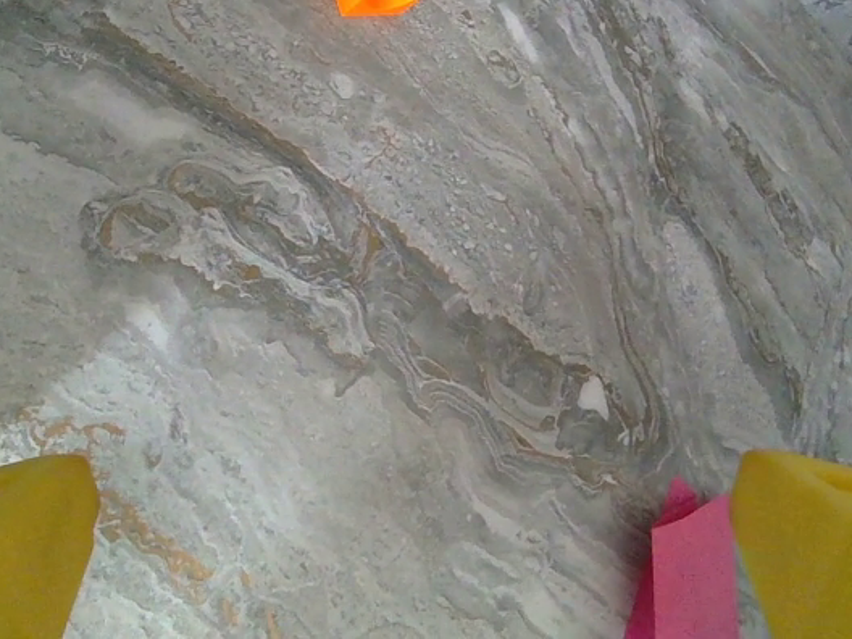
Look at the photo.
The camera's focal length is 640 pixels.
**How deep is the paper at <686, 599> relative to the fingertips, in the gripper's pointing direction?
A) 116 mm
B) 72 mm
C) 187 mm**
A

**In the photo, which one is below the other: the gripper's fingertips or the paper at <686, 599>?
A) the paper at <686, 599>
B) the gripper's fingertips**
A

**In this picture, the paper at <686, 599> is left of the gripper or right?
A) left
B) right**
B

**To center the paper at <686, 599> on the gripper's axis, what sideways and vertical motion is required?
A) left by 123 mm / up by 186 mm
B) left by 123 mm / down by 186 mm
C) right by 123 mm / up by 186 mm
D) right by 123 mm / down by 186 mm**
D

